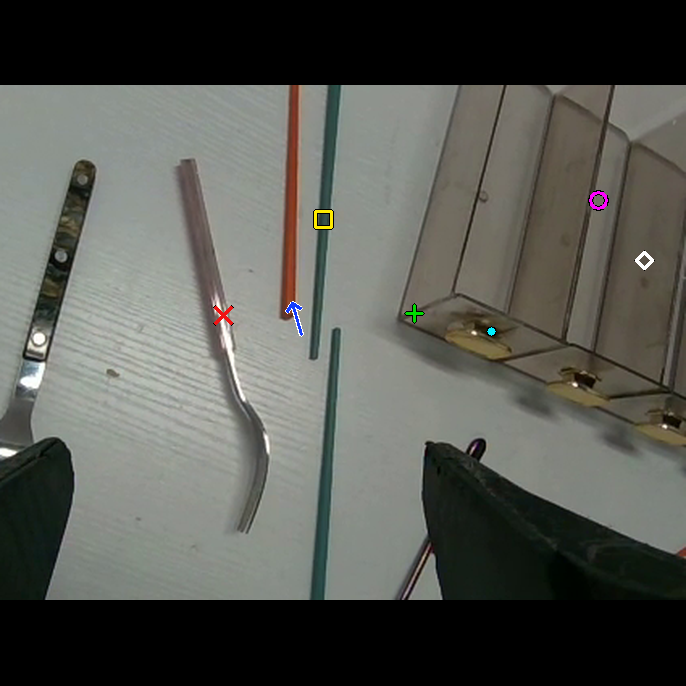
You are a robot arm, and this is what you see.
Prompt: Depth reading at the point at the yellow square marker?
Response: The camera is 40.3 centimetres from the point at the yellow square marker.

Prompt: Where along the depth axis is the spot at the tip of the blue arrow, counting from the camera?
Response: It's 38.1 centimetres away.

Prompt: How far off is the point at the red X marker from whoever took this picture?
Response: Its depth is about 36.2 centimetres.

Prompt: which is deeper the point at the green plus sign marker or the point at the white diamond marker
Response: The point at the white diamond marker is deeper.

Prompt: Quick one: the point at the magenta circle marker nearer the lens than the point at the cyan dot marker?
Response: No.

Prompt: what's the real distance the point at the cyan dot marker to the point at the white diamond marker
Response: 20.3 centimetres or so.

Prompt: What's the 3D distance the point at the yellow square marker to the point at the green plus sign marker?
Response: The distance is about 8.1 centimetres.

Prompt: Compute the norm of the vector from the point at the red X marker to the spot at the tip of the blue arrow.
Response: approx 4.4 centimetres

